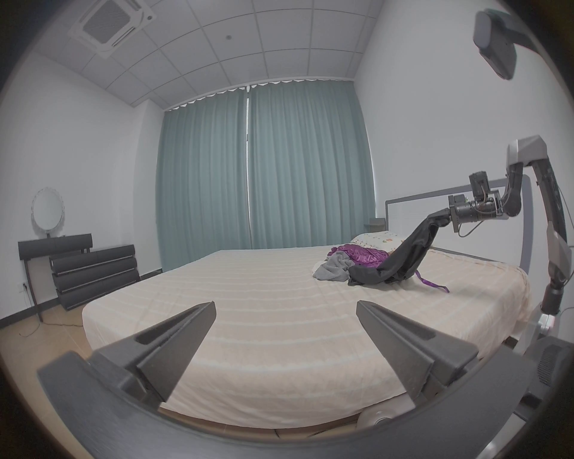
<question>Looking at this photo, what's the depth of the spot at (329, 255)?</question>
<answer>36 inches</answer>
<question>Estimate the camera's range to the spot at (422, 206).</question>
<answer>40 inches</answer>
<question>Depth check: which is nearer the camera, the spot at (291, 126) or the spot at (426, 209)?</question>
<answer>The spot at (426, 209)</answer>
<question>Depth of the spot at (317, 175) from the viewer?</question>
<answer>76 inches</answer>
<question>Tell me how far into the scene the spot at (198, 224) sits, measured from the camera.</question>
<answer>81 inches</answer>
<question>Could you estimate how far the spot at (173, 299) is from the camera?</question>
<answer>21 inches</answer>
